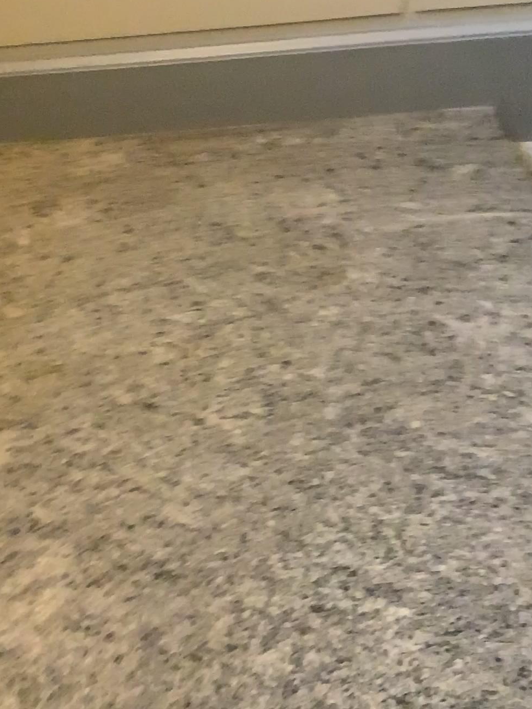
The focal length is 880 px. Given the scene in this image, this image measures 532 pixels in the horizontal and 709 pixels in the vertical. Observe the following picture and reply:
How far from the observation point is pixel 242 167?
298 centimetres

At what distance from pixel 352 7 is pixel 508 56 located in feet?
1.89

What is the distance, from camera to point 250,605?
1608mm

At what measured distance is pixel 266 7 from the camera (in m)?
3.02

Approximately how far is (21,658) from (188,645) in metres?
0.30

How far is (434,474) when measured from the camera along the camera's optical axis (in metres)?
1.83

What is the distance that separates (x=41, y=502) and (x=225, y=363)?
1.86ft

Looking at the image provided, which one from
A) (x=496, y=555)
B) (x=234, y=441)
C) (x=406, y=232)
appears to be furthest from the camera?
(x=406, y=232)

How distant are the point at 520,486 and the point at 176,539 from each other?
695 millimetres

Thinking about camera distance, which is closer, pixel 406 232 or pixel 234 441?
pixel 234 441

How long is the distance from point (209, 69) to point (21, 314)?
50.0 inches

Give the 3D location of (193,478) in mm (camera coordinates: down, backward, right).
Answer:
(262, -1862, -155)

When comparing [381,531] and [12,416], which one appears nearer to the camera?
[381,531]

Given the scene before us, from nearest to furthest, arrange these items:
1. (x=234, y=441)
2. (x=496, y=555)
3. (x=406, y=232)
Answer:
(x=496, y=555) < (x=234, y=441) < (x=406, y=232)

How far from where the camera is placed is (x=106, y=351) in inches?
87.4

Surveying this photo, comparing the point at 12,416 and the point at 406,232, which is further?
the point at 406,232

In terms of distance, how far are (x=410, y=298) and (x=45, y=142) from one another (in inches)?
65.0

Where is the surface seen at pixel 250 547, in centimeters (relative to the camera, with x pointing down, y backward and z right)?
(37, -171, -3)

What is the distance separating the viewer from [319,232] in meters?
2.60

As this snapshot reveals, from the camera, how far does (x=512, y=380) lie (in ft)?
6.68

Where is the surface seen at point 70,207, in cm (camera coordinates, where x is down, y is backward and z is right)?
(-48, -284, -64)

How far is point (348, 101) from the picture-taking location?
317 centimetres

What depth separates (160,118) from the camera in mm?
3215
